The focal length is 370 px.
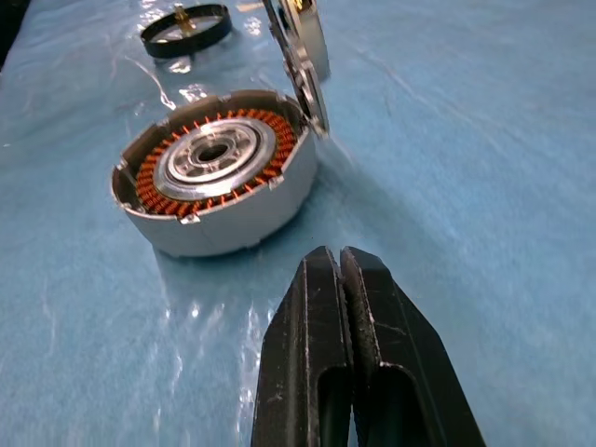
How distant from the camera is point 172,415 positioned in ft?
0.434

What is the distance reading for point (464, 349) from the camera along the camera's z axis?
4.83 inches

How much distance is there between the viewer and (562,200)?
0.503 ft

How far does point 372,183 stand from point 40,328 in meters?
0.174

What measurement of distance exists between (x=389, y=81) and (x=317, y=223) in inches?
5.07

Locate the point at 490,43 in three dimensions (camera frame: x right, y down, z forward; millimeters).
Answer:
(134, -127, 252)

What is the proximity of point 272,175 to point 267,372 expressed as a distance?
10.7 centimetres

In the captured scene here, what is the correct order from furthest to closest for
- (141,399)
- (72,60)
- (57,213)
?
(72,60)
(57,213)
(141,399)

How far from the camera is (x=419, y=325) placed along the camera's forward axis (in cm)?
6.8

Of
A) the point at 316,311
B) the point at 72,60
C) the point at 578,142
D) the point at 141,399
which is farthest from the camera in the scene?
the point at 72,60

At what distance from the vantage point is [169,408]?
134 mm

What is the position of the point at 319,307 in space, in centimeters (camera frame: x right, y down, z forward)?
(0.4, 1.5, 6.8)

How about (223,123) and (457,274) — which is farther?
(223,123)

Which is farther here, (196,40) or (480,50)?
(196,40)

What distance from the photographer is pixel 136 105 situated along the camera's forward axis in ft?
1.015

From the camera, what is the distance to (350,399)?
6.1cm

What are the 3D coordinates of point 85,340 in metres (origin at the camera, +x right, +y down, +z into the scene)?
(-0.094, 0.050, 0.163)

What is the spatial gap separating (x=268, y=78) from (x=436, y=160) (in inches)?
6.48

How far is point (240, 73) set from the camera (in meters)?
0.309

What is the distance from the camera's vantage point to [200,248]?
0.159m

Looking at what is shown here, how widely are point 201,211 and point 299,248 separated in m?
0.047

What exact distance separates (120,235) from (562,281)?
0.680ft

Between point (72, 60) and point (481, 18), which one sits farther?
point (72, 60)
